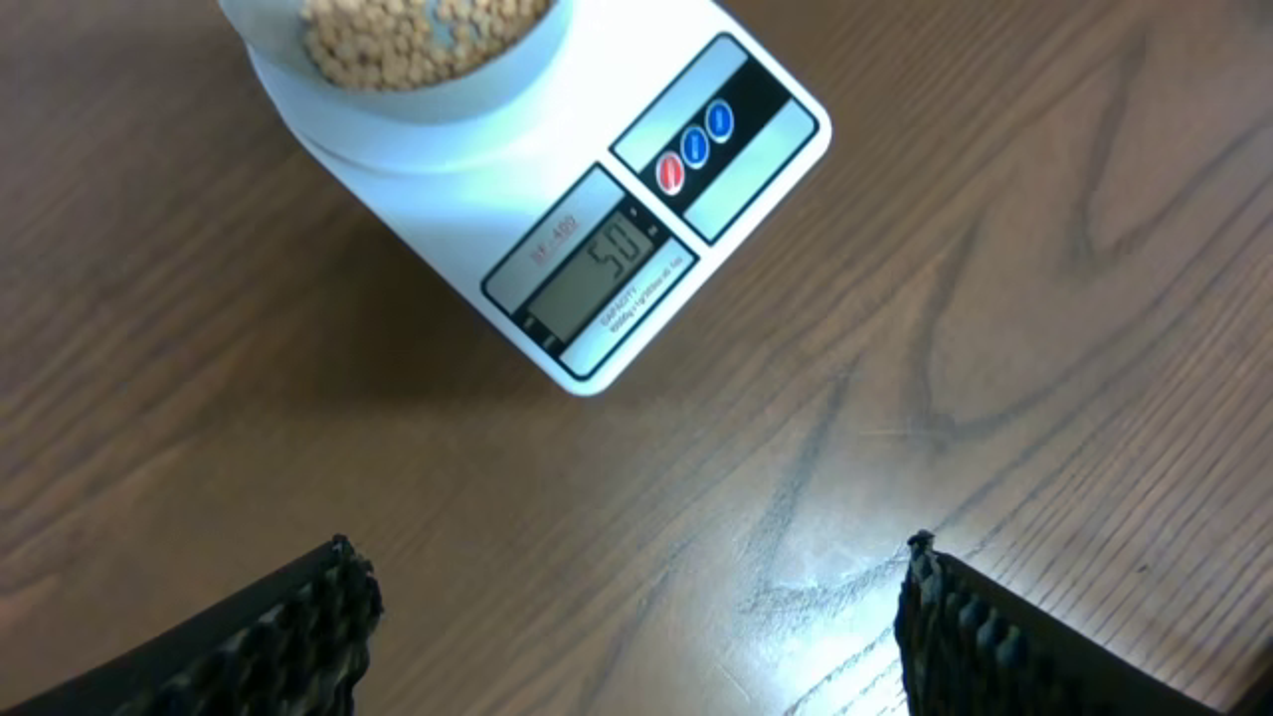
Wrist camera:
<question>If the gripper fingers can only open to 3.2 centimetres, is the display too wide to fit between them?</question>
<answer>no</answer>
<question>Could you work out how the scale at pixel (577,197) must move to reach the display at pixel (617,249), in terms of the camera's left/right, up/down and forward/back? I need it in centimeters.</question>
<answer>right: 1.5 / down: 2.0 / forward: 0.2</answer>
